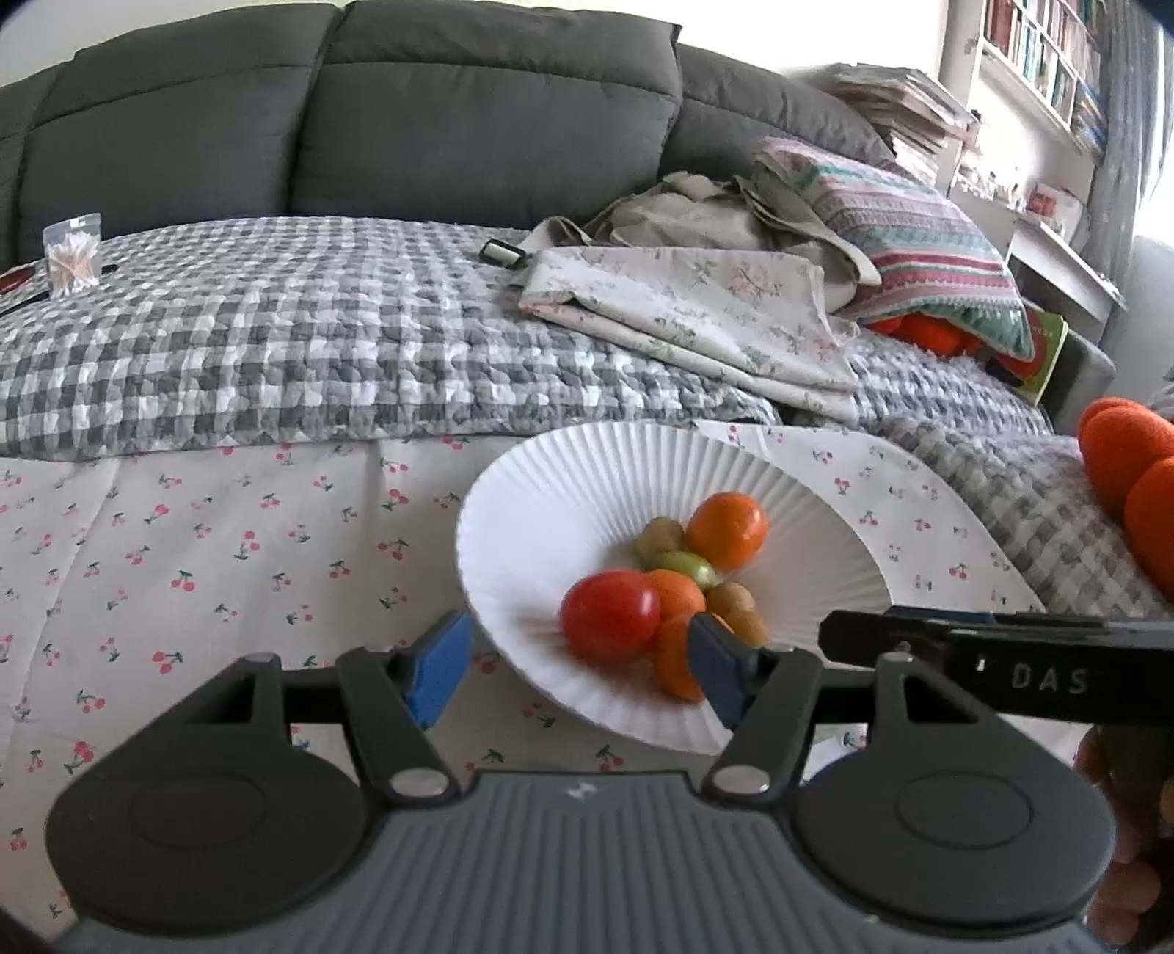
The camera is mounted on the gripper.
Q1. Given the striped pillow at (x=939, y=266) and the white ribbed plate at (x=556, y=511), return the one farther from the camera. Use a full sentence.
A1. Looking at the striped pillow at (x=939, y=266) and the white ribbed plate at (x=556, y=511), the one further back is the striped pillow.

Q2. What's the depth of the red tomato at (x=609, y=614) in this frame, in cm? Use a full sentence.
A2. From where the picture was taken, the red tomato at (x=609, y=614) is about 20.6cm away.

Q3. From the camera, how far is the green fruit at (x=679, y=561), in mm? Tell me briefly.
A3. The green fruit at (x=679, y=561) is at a depth of 254mm.

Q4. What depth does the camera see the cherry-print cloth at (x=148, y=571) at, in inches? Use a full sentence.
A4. Looking through the camera, the cherry-print cloth at (x=148, y=571) is about 8.5in away.

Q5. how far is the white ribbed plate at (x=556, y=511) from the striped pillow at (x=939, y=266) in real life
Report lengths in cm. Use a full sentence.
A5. The Euclidean distance from the striped pillow at (x=939, y=266) to the white ribbed plate at (x=556, y=511) measures 58.0cm.

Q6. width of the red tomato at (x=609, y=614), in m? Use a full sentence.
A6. From the image, the width of the red tomato at (x=609, y=614) is estimated at 0.040m.

